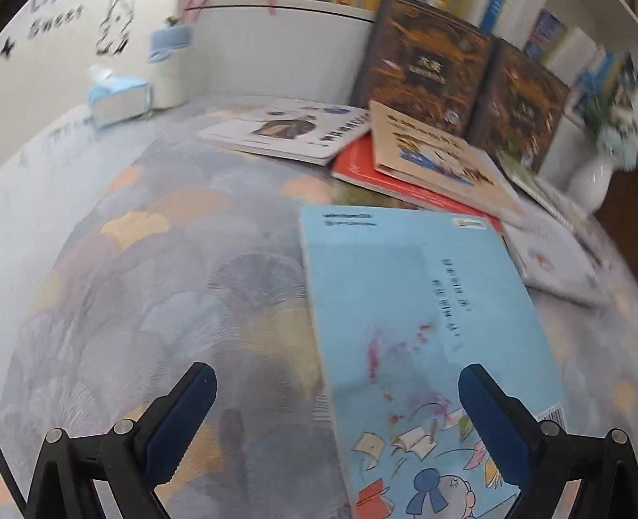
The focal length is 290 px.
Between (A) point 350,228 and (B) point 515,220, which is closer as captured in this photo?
(A) point 350,228

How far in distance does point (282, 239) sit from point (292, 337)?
7.6 centimetres

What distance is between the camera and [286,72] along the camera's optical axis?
432 millimetres

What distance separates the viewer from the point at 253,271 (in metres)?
0.18

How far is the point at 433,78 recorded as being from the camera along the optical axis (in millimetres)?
380

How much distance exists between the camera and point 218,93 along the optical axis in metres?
0.44

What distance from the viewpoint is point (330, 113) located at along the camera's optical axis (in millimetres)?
380

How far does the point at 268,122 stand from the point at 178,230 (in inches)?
8.45

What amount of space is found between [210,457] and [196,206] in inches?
6.97

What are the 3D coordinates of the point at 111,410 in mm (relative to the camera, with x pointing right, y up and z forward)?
(-108, -73, 105)

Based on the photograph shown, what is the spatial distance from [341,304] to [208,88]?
0.49 meters

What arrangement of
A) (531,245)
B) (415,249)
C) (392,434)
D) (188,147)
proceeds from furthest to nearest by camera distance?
1. (188,147)
2. (531,245)
3. (415,249)
4. (392,434)

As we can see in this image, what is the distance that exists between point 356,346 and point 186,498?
4.66 inches

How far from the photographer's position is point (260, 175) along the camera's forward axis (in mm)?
255

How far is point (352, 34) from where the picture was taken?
37.5 centimetres

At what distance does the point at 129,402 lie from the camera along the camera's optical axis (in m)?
0.11

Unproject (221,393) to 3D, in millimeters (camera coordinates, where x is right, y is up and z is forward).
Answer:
(-49, -65, 127)

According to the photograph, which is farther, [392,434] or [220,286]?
[220,286]

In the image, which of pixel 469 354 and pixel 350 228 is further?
pixel 350 228

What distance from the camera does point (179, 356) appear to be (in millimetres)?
135

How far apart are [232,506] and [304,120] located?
385mm

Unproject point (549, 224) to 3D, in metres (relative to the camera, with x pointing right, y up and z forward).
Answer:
(0.301, 0.054, 0.292)

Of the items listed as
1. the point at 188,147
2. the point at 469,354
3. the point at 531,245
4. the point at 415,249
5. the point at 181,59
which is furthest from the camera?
the point at 181,59
